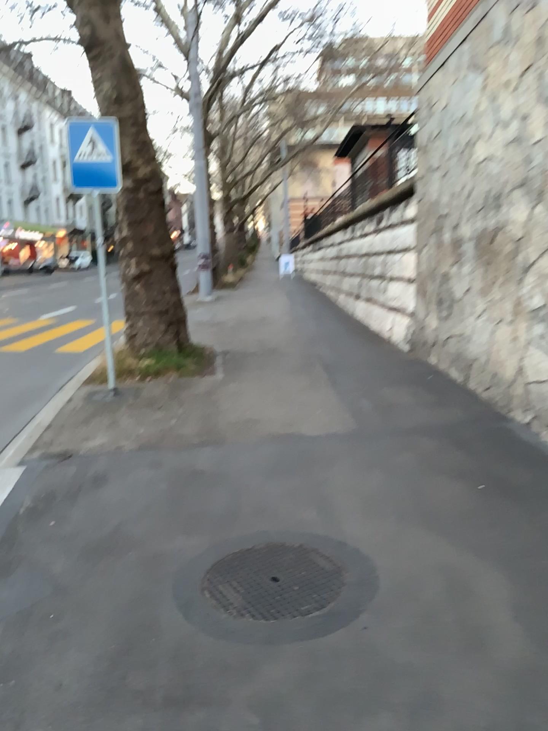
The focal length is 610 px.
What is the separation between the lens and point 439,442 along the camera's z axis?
14.7ft

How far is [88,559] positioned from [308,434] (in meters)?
2.18

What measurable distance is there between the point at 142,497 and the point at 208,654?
1647 millimetres

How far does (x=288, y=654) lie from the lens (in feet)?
7.59

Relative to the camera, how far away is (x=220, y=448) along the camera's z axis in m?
4.71

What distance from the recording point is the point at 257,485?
13.0ft

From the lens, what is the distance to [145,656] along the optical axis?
2354 millimetres

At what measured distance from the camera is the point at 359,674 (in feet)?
7.15

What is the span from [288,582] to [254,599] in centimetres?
20

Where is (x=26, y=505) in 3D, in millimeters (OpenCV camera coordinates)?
(-1559, 933, 3844)

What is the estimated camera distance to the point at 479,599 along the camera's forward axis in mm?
2586

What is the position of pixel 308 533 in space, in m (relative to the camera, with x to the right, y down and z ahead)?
(0.19, 0.94, 3.26)

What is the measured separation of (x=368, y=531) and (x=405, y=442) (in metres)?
1.38

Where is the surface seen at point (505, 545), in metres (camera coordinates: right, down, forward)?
(1.15, 0.93, 3.02)

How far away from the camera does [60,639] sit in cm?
250

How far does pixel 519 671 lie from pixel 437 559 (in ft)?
2.53

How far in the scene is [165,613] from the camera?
2.62 metres
